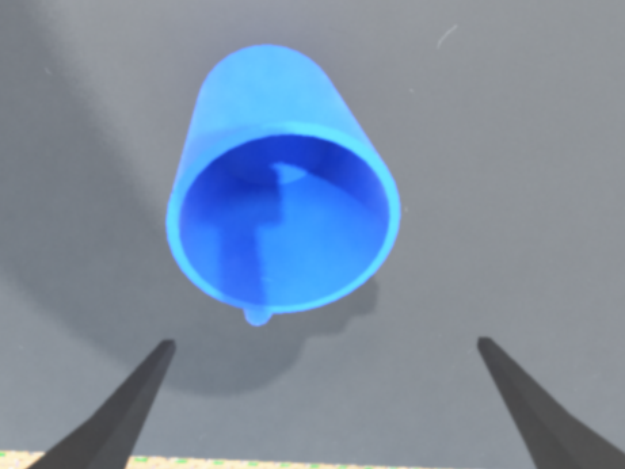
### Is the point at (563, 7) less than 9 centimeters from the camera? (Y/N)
N

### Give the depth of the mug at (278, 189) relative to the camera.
The photo places the mug at (278, 189) at a depth of 19.9 centimeters.

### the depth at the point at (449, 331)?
The camera sees the point at (449, 331) at a depth of 31.4 centimeters.

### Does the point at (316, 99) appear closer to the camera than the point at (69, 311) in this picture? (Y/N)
Y

